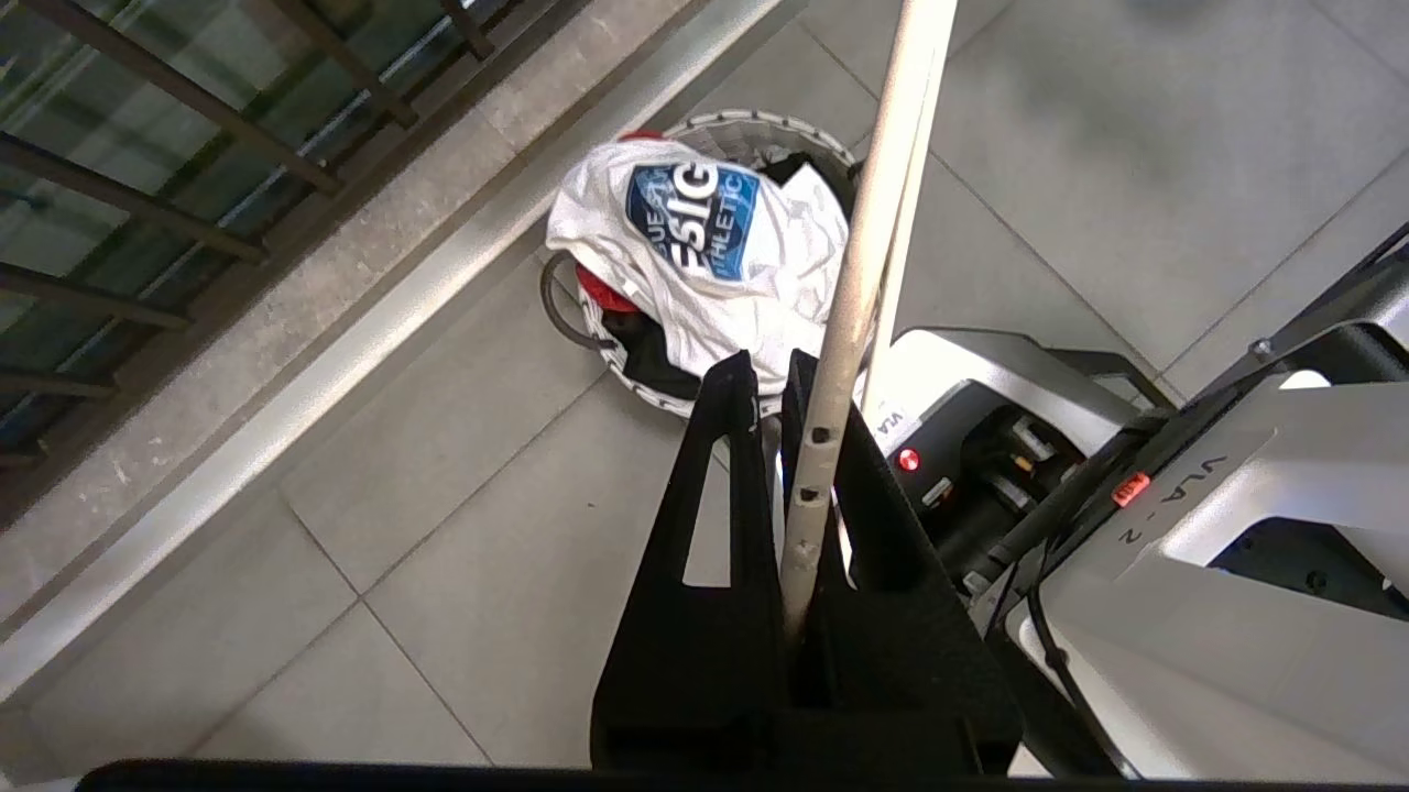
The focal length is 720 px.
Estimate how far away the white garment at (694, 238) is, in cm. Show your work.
True size ≈ 22.2 cm
Edges: (667, 355), (713, 160)
Size in pixels = sqrt((713 - 667)^2 + (355 - 160)^2) = 200 px
Distance from the camera = focal length * true size / size in pixels = 720 * 22.2 / 200 = 79.9 cm
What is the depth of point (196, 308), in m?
0.919
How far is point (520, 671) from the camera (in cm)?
121.1
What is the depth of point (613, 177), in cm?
79.2
